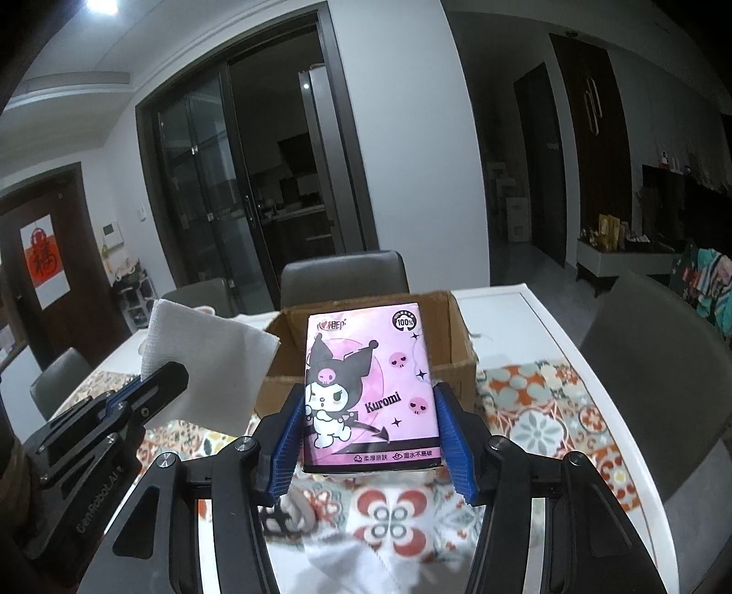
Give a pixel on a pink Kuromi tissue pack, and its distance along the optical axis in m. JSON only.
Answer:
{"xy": [371, 375], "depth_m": 0.112}

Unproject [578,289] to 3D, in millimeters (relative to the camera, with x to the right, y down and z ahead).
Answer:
(1775, -220, 1925)

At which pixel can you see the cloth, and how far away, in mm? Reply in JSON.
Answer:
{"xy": [206, 366], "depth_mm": 140}

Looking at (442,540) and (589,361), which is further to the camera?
(589,361)

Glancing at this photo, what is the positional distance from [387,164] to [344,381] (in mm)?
1388

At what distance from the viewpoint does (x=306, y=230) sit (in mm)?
3438

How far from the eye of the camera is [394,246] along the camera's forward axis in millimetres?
1467

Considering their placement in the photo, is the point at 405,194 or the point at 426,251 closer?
the point at 405,194

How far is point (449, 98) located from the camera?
104.0cm

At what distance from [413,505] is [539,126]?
132.50 inches

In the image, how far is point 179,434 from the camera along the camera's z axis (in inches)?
15.26

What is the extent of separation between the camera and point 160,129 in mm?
1280

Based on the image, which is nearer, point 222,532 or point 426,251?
point 222,532

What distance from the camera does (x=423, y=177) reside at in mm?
1270

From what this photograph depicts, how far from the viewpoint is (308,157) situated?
125.44 inches

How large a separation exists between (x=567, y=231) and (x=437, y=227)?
1.744 metres

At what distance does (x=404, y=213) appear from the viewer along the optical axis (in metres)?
1.375

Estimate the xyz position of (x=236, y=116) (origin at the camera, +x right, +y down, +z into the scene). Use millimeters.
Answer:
(-816, -1210, 1264)

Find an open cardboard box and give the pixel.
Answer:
[458,338]

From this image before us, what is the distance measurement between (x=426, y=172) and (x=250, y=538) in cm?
145.7
